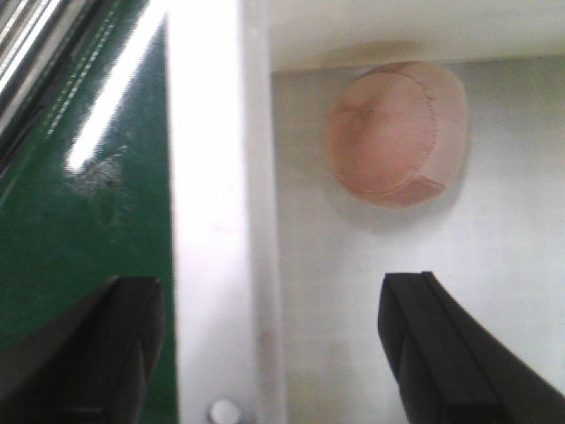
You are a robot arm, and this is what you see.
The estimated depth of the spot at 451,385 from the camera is 7.2 cm.
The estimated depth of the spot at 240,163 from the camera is 10.4 cm.
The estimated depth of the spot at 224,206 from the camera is 10.2 cm.
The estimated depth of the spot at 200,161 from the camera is 10.3 cm.
